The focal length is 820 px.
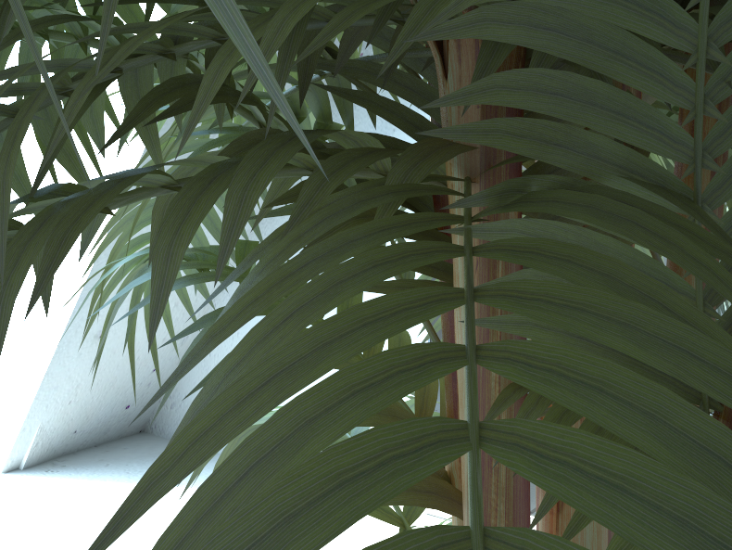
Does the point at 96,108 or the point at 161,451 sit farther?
the point at 161,451

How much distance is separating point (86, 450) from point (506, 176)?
225 centimetres

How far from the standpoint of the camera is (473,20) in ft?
0.67

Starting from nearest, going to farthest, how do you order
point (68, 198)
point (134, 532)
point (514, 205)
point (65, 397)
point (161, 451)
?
point (514, 205) → point (68, 198) → point (134, 532) → point (65, 397) → point (161, 451)

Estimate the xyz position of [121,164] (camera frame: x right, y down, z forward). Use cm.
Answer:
(-51, -23, 174)

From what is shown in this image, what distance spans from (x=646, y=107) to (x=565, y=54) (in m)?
0.03

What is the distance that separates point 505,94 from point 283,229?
9 centimetres

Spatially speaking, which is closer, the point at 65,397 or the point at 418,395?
the point at 418,395

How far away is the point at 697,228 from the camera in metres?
0.23

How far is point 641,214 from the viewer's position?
22 cm

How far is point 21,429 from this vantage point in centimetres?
208

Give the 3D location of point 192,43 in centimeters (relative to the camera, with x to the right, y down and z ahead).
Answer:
(-6, -8, 28)

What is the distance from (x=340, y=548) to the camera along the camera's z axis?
1.71 metres

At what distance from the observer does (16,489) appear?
205 centimetres

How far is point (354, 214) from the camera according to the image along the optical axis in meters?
0.25

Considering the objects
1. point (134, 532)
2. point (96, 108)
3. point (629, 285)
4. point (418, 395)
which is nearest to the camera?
point (629, 285)

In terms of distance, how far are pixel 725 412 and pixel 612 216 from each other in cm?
11

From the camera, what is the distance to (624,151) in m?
0.24

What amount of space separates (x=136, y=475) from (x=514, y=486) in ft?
6.47

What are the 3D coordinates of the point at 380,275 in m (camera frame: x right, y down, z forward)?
(0.00, 0.00, 0.21)

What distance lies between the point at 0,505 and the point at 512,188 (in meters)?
2.01

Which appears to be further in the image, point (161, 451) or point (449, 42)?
point (161, 451)

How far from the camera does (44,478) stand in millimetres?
2120
